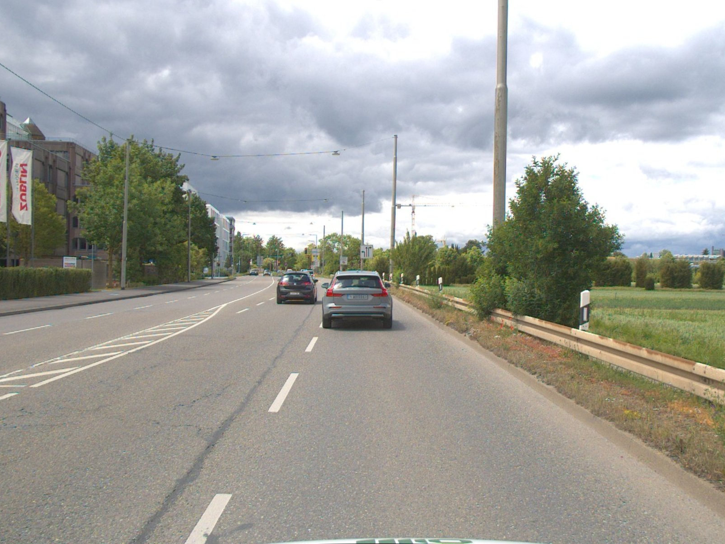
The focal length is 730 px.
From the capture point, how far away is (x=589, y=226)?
517 inches

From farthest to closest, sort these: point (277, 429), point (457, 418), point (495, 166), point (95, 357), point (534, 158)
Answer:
point (495, 166)
point (534, 158)
point (95, 357)
point (457, 418)
point (277, 429)

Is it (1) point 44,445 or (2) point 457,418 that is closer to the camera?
(1) point 44,445

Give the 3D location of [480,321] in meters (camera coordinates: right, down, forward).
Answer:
(2.80, 1.11, 17.28)

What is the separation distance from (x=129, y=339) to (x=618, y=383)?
11.0 m

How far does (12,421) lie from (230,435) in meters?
2.36

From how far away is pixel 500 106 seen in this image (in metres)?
17.5

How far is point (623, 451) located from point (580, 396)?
1754mm

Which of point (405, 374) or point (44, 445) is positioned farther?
point (405, 374)

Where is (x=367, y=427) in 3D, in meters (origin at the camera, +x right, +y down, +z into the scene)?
(0.05, 1.45, 7.20)

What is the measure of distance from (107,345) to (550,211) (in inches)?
355

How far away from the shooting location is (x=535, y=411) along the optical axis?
806cm

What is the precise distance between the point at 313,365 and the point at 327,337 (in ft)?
16.7

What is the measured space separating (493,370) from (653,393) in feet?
13.0

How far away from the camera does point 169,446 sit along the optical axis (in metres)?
6.40

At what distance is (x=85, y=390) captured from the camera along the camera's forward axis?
30.7ft

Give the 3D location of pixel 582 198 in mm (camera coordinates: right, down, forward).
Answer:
(4326, -1371, 14264)

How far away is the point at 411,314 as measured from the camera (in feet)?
84.0

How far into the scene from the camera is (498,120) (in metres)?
17.5

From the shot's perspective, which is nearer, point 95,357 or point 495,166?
point 95,357

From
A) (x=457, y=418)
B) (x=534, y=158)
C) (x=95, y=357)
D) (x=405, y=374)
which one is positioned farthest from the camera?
(x=534, y=158)

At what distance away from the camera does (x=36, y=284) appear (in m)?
37.5

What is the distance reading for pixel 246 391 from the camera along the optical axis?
930 centimetres
